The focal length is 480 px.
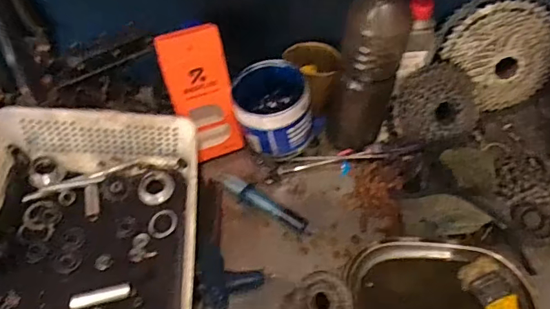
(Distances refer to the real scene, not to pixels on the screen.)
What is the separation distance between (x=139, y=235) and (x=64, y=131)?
16.8 centimetres

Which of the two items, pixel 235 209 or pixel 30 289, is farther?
pixel 235 209

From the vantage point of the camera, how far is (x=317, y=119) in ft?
2.283

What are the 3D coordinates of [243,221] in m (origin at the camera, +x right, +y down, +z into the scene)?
(-0.042, 0.089, 0.637)

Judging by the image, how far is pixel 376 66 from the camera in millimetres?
562

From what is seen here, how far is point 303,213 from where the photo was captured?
2.092 ft

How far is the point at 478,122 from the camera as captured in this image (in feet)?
2.301

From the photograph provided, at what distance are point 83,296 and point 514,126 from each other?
626 millimetres

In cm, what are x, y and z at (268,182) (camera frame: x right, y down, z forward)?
(-0.8, 4.0, 67.1)

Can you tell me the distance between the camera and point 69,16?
2.049ft

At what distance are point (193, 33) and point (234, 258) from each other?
0.280m

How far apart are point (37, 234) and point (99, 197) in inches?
3.16

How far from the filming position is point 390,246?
58.3 cm

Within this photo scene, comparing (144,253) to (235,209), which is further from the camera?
(235,209)

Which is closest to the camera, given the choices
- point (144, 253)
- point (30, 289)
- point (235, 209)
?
point (30, 289)

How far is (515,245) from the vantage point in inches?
23.42

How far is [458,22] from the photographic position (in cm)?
64.0

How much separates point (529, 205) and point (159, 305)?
1.593 feet

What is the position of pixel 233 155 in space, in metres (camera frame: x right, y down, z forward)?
(-0.058, 0.002, 0.678)

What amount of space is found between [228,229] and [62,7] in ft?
1.162

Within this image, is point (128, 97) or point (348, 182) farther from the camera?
point (128, 97)

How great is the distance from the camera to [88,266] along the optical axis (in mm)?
568

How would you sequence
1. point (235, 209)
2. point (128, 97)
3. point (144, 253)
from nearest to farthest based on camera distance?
point (144, 253) < point (235, 209) < point (128, 97)
